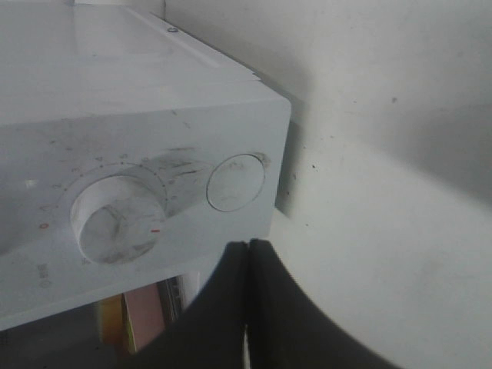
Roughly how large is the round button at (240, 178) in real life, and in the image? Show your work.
Physical span ≈ 3.5 cm
Edge pixels: (208, 200), (262, 164)
Span in pixels = √((262 − 208)² + (200 − 164)²) = 65 px
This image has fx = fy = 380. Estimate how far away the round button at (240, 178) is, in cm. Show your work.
Distance = focal length × physical span ÷ span in pixels = 380 × 3.5 ÷ 65 = 20.5 cm
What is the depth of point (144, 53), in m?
0.238
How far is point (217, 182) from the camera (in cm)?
20.0
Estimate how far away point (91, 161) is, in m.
0.159
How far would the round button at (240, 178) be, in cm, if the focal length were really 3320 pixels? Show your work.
Distance = focal length × physical span ÷ span in pixels = 3320 × 3.5 ÷ 65 = 178.8 cm
